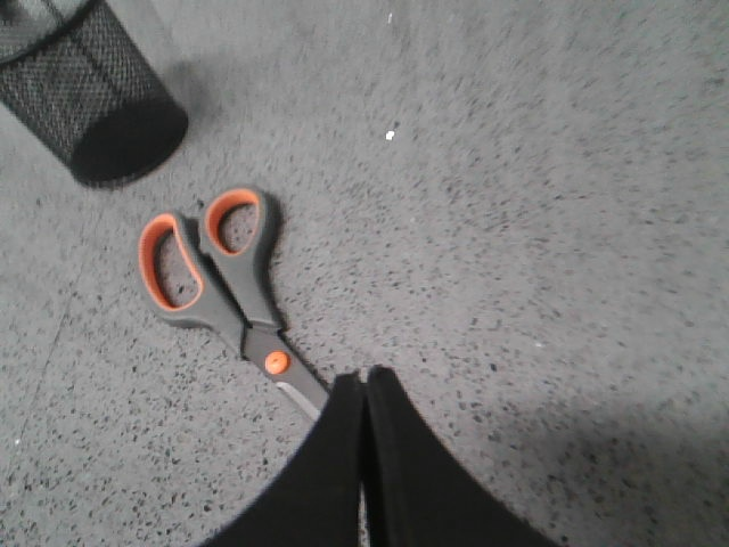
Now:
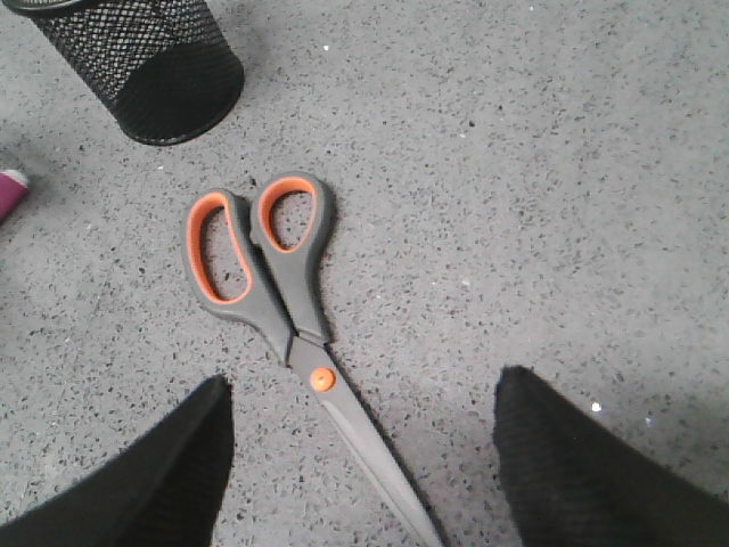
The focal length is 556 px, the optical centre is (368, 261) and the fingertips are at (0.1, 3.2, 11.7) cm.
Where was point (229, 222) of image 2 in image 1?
[178, 238]
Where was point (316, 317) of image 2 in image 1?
[267, 307]
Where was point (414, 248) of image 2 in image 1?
[355, 235]
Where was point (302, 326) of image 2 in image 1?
[254, 318]
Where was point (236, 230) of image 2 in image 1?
[185, 244]
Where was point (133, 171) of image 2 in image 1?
[88, 213]
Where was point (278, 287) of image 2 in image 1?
[228, 287]
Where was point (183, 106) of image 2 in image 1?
[130, 147]
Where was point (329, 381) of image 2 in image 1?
[284, 362]
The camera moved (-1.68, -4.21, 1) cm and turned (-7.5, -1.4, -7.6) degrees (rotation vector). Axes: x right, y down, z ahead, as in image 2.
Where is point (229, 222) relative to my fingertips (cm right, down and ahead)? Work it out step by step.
In image 1: (178, 238)
Lens distortion: small
With the camera's turn undone = (178, 238) rotated by (7.5, 1.4, 7.6) degrees = (200, 141)
Shift in y = 141 - 222 = -81 px
Pixels from centre = 141 - 261 = -120 px
Depth = (focal length * move down - pixels from centre * move ahead) / shift = (556 * (-4.21) - (-120) * 1) / (-81) = (-2340.76 - (-120)) / (-81) = -2220.76 / (-81) = 27.4 cm
Right of the camera = (x - centre x) * depth / focal length = (229 - 368) * 27.4 / 556 = -6.8 cm
Down from the camera = (y - centre y) * depth / focal length = (222 - 261) * 27.4 / 556 = -1.9 cm
Offset = (right, down, depth) - fingertips = (-6.8, -1.9, 27.4) - (0.1, 3.2, 11.7) = (-6.9, -5.1, 15.7) cm
Would the fingertips close on that exact spot? no
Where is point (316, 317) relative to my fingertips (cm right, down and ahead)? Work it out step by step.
In image 1: (267, 307)
Lens distortion: small
With the camera's turn undone = (267, 307) rotated by (7.5, 1.4, 7.6) degrees = (281, 221)
Shift in y = 221 - 317 = -96 px
Pixels from centre = 221 - 261 = -40 px
Depth = (focal length * move down - pixels from centre * move ahead) / shift = (556 * (-4.21) - (-40) * 1) / (-96) = (-2340.76 - (-40)) / (-96) = -2300.76 / (-96) = 24.0 cm
Right of the camera = (x - centre x) * depth / focal length = (316 - 368) * 24.0 / 556 = -2.2 cm
Down from the camera = (y - centre y) * depth / focal length = (317 - 261) * 24.0 / 556 = 2.4 cm
Offset = (right, down, depth) - fingertips = (-2.2, 2.4, 24.0) - (0.1, 3.2, 11.7) = (-2.3, -0.8, 12.3) cm
Would the fingertips close on that exact spot? no
